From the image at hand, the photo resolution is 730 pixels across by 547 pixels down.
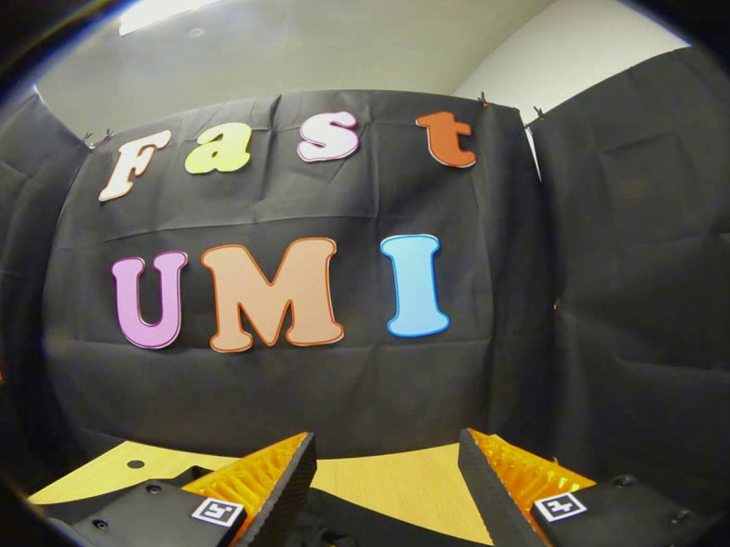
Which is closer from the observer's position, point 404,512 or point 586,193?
point 404,512

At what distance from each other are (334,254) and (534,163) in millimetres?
856

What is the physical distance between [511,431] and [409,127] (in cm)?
115.6

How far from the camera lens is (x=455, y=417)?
0.702 m

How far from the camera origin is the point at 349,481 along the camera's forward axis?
49.9cm

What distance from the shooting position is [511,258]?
860 mm

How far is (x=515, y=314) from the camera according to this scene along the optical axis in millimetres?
811

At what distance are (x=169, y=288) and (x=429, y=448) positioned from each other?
2.839 feet

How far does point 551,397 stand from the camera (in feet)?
2.522

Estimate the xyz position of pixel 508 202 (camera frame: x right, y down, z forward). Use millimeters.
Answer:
(452, -276, 896)

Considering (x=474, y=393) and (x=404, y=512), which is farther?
(x=474, y=393)

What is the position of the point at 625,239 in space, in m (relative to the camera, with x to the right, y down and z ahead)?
(0.724, -0.155, 0.634)

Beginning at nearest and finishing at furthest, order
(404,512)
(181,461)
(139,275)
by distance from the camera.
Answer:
(404,512)
(181,461)
(139,275)

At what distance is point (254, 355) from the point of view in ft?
2.296

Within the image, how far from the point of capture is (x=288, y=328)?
0.726 metres

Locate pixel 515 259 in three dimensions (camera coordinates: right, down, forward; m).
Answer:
(0.457, -0.064, 0.862)

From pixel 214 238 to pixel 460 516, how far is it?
928 millimetres

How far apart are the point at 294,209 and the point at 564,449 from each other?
1186mm

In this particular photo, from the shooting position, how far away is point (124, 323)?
680 millimetres

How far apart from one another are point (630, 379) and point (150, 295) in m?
1.369

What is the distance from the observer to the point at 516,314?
0.812 meters

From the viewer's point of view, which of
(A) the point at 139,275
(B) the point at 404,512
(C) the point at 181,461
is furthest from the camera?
(A) the point at 139,275

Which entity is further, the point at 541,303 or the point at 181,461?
the point at 541,303
